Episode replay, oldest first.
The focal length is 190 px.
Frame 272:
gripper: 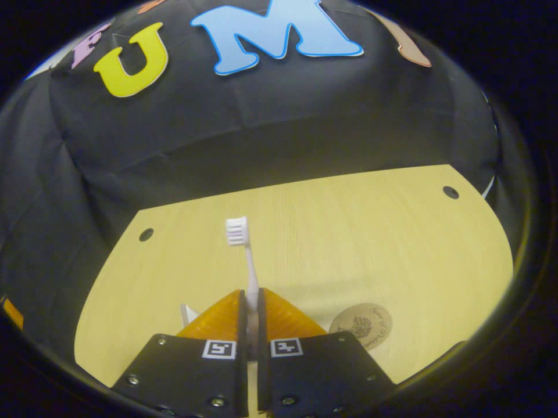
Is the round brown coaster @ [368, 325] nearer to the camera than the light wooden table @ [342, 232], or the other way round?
The round brown coaster.
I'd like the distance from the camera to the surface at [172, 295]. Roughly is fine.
Roughly 0.29 m.
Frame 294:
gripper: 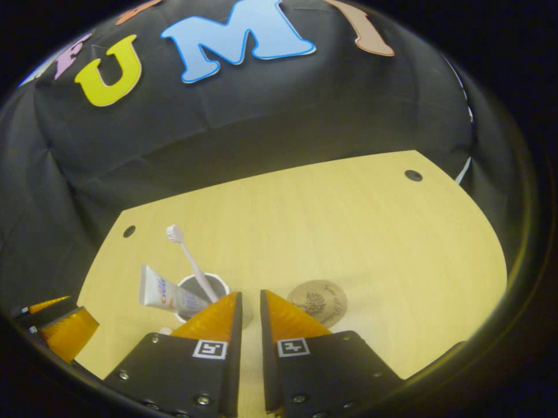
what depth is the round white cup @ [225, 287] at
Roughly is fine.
Roughly 0.19 m.
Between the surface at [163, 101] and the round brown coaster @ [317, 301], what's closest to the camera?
The round brown coaster @ [317, 301].
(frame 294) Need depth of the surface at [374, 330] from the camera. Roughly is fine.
Roughly 0.19 m.
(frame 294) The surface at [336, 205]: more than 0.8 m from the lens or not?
No.
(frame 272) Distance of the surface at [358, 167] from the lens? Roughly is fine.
Roughly 0.52 m.
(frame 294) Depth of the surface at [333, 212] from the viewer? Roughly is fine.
Roughly 0.40 m.
